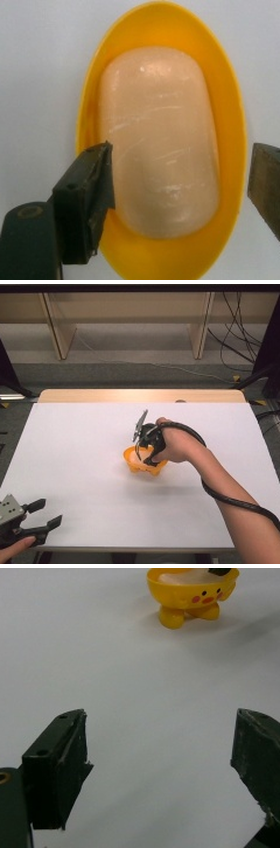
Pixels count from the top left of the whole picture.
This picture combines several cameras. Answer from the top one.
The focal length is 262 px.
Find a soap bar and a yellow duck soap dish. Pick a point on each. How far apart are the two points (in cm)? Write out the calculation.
Soap bar: pixel (161, 144), depth ≈ 12.8 cm
Yellow duck soap dish: pixel (236, 101), depth ≈ 15.4 cm
Difference in the image plane ≈ 5.1 cm
Depth difference = 15.4 - 12.8 = 2.6 cm
Total distance = √(difference in the image plane² + depth difference²) = √(5.1² + 2.6²) = 5.7 cm
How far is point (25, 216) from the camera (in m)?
0.063
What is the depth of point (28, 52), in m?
0.159
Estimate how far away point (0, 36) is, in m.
0.156
